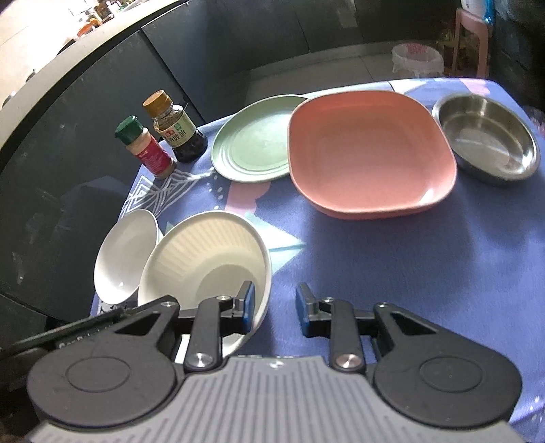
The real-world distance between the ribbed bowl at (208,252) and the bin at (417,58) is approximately 115.9cm.
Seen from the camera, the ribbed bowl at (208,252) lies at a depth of 18.1cm.
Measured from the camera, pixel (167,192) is 29.2cm away.
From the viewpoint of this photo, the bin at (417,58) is 77.7cm away.
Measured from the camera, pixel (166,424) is 3.3cm away.
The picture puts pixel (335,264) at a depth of 17.9cm.
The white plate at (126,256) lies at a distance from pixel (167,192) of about 9.5cm.
